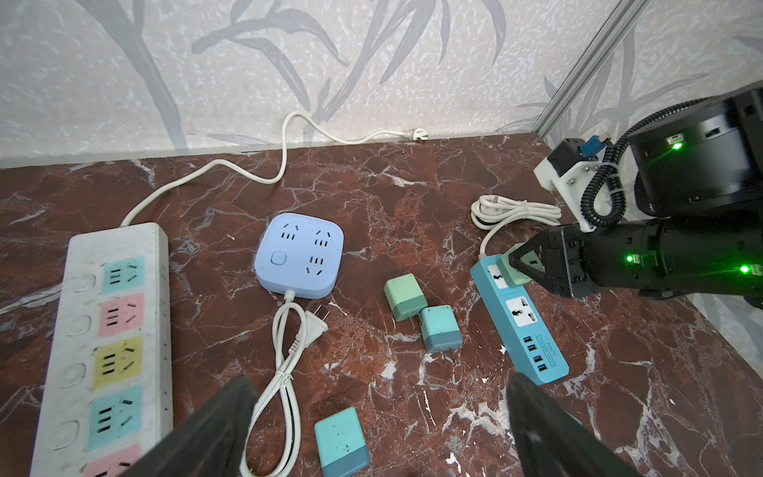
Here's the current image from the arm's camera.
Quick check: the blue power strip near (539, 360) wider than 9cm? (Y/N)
N.
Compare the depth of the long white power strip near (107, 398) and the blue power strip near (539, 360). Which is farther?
The blue power strip.
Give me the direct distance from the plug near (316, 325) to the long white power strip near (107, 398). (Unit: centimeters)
Approximately 17.8cm.
